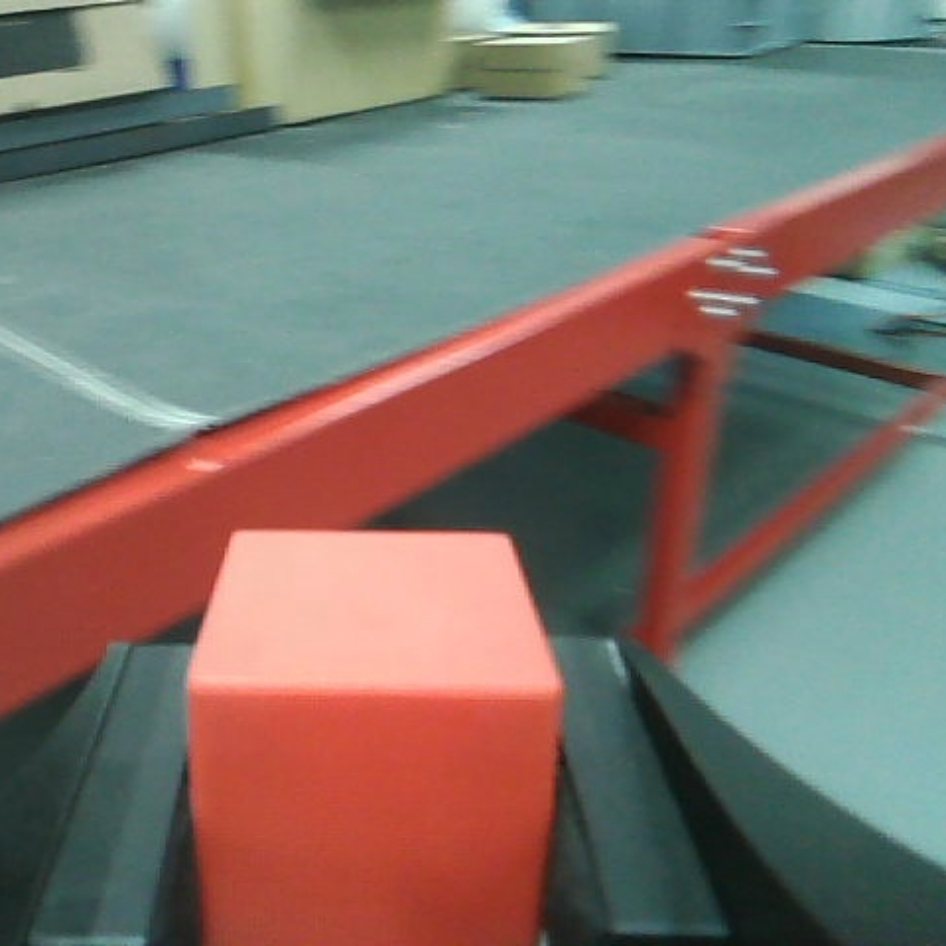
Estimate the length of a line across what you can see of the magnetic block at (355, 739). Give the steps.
True size ≈ 3.3 cm
Opposite edges: (190, 739), (558, 739)
Size in pixels = 558 - 190 = 368 px
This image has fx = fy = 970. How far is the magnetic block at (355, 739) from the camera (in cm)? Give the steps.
Distance = focal length × true size / size in pixels = 970 × 3.3 / 368 = 8.7 cm
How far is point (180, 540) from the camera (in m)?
0.60
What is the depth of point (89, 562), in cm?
55.8
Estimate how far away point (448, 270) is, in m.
0.92
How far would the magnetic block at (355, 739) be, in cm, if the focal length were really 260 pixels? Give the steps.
Distance = focal length × true size / size in pixels = 260 × 3.3 / 368 = 2.3 cm
